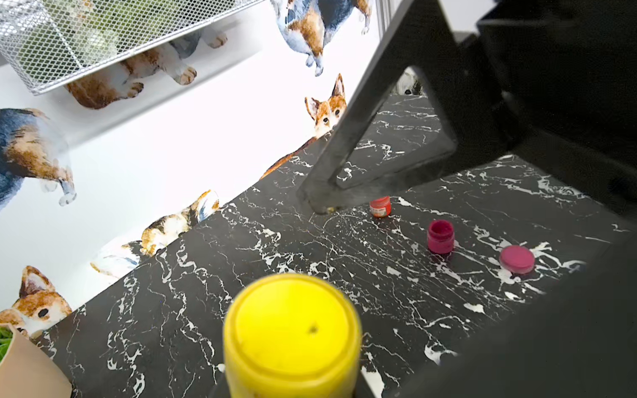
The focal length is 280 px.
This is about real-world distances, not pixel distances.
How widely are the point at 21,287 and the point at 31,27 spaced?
42.7cm

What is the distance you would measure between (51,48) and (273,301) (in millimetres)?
481

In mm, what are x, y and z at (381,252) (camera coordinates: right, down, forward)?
(92, 75, 434)

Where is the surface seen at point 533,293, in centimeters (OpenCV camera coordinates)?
(24.0, 10.0, 33.9)

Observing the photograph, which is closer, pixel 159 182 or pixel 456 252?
pixel 456 252

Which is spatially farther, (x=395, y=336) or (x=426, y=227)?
(x=426, y=227)

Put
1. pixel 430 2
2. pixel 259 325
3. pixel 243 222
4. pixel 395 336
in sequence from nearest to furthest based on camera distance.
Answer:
pixel 259 325, pixel 430 2, pixel 395 336, pixel 243 222

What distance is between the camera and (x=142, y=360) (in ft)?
1.25

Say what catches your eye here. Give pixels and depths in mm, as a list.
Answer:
- open magenta jar (439, 237): 394 mm

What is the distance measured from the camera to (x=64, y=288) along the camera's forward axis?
51.5 centimetres

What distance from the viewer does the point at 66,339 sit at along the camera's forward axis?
0.45 metres

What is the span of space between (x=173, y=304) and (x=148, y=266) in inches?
5.67

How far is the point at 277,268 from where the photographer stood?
45.8 cm

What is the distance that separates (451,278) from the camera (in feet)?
1.23

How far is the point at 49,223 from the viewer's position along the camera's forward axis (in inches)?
18.85

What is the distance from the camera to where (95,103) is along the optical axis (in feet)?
1.59

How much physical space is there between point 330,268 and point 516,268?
0.756 feet

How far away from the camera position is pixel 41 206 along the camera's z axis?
0.47m
